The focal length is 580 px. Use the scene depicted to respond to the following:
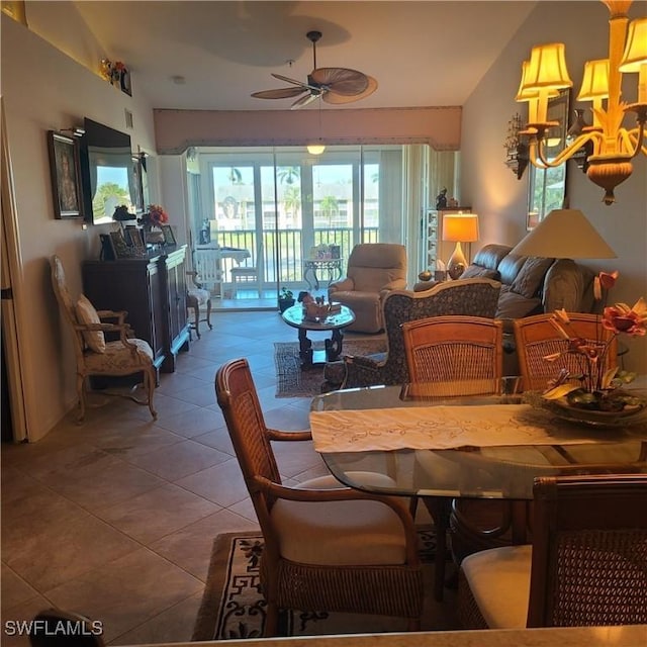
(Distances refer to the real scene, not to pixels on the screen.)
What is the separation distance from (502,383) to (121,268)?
325 centimetres

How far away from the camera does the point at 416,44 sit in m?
5.66

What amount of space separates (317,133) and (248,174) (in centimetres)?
162

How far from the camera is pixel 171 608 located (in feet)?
6.92

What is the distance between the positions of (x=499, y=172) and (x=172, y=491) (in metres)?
4.92

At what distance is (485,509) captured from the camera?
103 inches

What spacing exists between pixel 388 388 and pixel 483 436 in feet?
1.94

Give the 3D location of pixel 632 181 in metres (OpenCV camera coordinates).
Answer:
(2.03, -0.94, 3.79)

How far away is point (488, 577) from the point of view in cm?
153

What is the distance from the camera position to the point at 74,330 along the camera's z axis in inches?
152

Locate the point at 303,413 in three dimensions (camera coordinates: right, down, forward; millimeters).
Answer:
(-139, 639, 4066)

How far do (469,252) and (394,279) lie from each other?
1.25m

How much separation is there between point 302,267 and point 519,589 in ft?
25.5

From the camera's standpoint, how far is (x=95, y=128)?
180 inches

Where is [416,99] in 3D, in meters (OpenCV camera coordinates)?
(1.14, -2.75, 7.08)

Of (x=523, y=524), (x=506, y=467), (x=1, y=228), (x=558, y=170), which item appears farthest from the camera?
(x=558, y=170)

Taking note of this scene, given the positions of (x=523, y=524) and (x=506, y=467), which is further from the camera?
(x=523, y=524)

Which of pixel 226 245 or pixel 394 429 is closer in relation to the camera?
pixel 394 429

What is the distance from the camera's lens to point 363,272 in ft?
22.7

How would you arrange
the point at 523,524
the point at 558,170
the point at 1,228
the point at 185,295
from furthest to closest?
the point at 185,295, the point at 558,170, the point at 1,228, the point at 523,524

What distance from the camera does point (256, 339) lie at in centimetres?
645

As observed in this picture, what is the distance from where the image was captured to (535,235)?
101 inches

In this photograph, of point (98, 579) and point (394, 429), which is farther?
point (98, 579)
